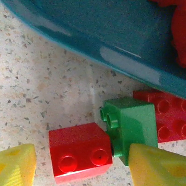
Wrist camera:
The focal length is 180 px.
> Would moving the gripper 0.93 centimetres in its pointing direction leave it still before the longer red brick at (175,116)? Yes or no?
yes
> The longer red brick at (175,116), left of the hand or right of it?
right
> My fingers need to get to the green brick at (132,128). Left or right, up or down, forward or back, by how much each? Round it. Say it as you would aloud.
right: three centimetres, then up: one centimetre, then forward: one centimetre
